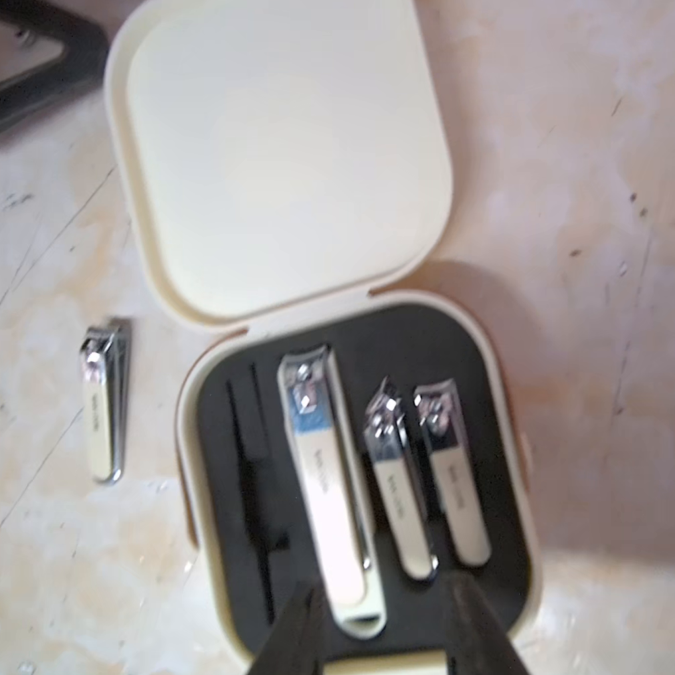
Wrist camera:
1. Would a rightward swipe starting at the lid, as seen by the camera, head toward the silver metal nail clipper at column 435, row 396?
yes
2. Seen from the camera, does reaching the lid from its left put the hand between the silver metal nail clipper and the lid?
no
